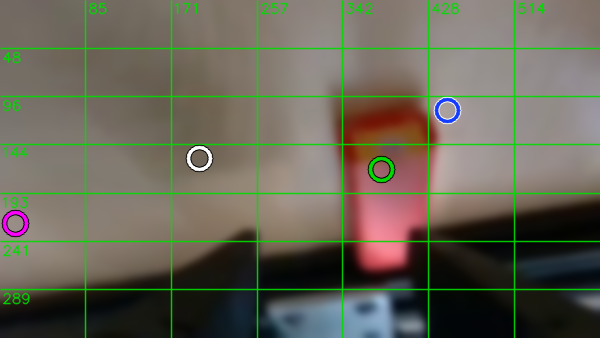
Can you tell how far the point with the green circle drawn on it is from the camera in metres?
0.102

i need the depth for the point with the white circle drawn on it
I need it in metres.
0.113

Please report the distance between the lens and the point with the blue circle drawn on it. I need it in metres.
0.106

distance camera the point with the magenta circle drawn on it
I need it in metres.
0.131

